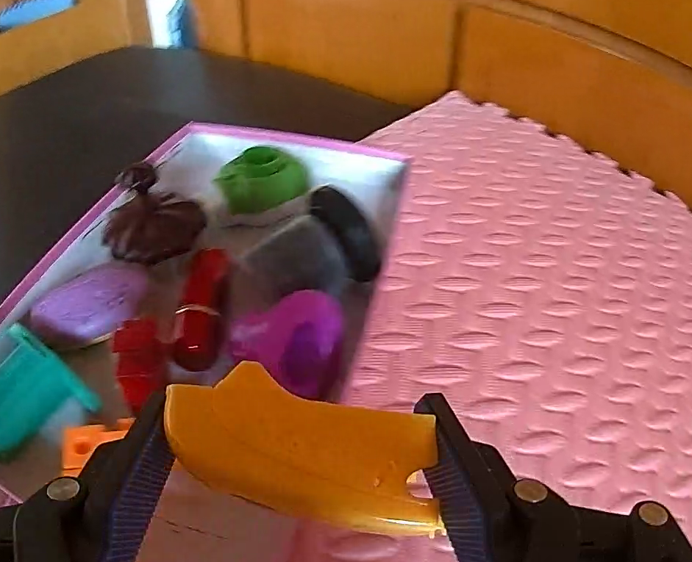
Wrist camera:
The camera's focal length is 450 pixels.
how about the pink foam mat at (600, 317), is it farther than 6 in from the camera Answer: yes
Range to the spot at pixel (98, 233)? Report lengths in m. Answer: about 0.265 m
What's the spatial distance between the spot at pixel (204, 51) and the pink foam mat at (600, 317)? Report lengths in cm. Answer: about 78.8 cm
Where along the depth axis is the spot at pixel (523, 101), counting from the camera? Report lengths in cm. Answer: about 45.7 cm
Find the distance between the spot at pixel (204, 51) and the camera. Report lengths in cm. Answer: about 74.3 cm
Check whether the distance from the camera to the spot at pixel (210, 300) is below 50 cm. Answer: yes
